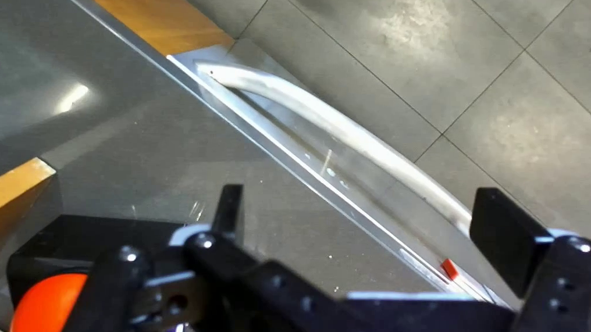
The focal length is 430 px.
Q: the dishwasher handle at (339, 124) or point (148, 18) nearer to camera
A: the dishwasher handle at (339, 124)
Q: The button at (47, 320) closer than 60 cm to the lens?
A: yes
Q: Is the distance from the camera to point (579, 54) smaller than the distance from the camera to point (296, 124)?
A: no
